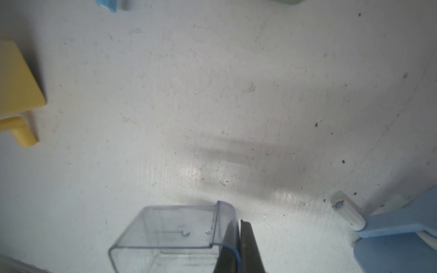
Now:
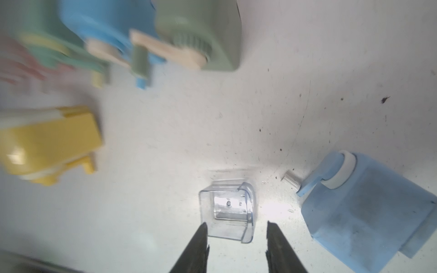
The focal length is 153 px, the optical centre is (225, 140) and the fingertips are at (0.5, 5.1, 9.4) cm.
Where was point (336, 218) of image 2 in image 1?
out of view
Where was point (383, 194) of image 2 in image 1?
out of view
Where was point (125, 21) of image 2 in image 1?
out of view
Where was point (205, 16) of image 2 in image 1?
out of view
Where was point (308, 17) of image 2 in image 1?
out of view
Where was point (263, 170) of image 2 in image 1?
[306, 188]
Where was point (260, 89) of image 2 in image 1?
[333, 53]
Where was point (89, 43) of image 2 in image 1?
out of view
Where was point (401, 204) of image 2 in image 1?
out of view
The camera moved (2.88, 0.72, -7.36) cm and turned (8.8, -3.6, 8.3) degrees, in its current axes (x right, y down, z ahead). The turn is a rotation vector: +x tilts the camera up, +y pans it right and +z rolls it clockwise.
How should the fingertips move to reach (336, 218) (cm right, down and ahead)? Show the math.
Match in image 1: out of view, so can't triangulate
Depth by eye: about 12.1 cm
Right of the camera: about 8.8 cm
Down from the camera: about 5.7 cm
From the fingertips = (right, down, depth) - fingertips = (8.8, 5.7, 12.1) - (0.5, 5.1, 9.4) = (8.3, 0.6, 2.7) cm
Between the fingers? no
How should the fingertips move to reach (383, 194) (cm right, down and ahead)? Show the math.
Match in image 1: out of view, so can't triangulate
Depth by eye: about 11.3 cm
Right of the camera: about 11.7 cm
Down from the camera: about 3.7 cm
From the fingertips = (right, down, depth) - fingertips = (11.7, 3.7, 11.3) - (0.5, 5.1, 9.4) = (11.2, -1.4, 1.9) cm
Between the fingers? no
